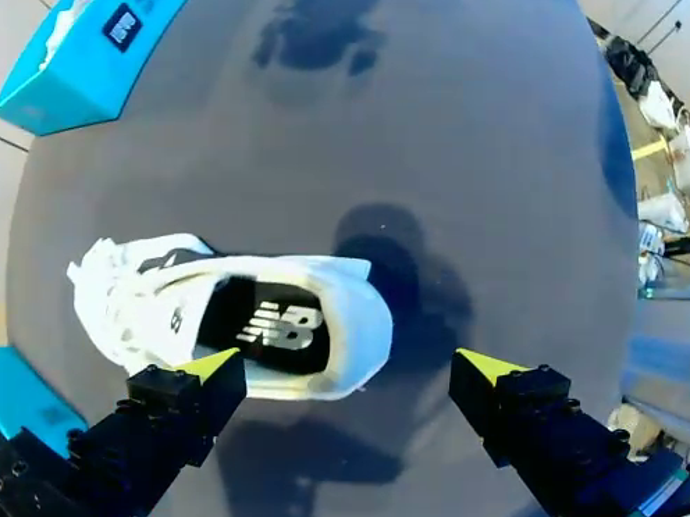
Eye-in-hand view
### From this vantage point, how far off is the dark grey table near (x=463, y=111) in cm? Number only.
23.1

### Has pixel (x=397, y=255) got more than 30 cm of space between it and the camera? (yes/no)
no

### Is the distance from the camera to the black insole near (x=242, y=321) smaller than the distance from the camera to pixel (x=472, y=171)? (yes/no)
yes

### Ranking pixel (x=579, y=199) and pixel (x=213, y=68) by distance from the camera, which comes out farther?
pixel (x=213, y=68)

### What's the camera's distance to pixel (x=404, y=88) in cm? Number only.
23.6

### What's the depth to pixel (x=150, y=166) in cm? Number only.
24.9

